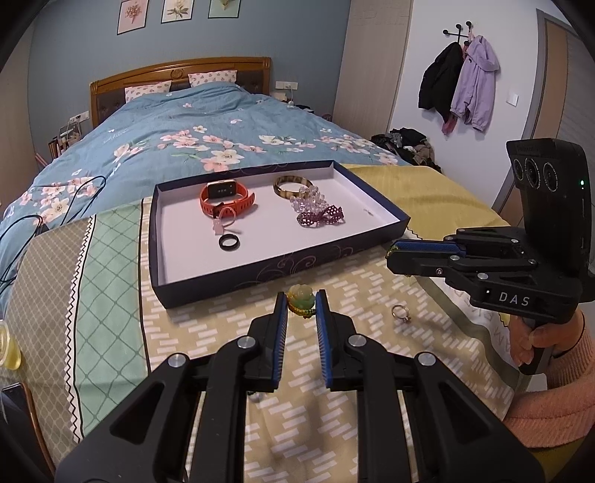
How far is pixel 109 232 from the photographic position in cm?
22.5

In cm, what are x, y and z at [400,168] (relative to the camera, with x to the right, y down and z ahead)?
(24.2, -17.2, 49.6)

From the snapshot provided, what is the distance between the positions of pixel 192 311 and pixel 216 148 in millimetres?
567

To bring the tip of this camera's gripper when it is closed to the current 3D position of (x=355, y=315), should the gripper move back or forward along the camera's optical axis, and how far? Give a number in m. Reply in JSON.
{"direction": "forward", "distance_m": 0.064}

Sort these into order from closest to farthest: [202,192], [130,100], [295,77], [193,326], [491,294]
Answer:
1. [491,294]
2. [193,326]
3. [202,192]
4. [130,100]
5. [295,77]

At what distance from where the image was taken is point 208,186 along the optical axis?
28.8 centimetres

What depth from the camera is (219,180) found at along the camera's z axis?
0.313 meters

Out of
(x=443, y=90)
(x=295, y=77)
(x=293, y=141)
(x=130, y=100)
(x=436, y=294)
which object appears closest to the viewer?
(x=436, y=294)

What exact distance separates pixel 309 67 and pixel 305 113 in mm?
1300

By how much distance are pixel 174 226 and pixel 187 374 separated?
231 mm

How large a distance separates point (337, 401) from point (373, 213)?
261mm

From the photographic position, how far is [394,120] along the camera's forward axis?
1760 millimetres

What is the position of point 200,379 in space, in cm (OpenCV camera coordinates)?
(-3.6, 5.0, 6.5)

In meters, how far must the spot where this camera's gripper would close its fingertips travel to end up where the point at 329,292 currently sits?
0.087

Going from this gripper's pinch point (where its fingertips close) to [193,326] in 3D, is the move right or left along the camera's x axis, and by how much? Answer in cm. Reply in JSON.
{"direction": "left", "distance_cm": 8.7}

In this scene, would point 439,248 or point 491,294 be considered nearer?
point 491,294

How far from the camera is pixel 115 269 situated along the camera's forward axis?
187mm

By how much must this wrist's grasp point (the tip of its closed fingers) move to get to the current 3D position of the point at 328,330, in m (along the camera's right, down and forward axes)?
(0.012, 0.002, -0.043)

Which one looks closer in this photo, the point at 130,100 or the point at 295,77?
the point at 130,100

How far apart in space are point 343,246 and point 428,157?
171.3 cm

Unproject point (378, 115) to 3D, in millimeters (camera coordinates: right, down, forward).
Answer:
(758, -1202, 1901)

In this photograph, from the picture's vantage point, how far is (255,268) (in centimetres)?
19.0

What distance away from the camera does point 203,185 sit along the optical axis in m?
0.303

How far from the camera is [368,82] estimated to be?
6.024ft

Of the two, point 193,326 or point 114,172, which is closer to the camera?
point 193,326

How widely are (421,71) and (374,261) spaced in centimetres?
198.1

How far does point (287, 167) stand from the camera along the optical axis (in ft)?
1.170
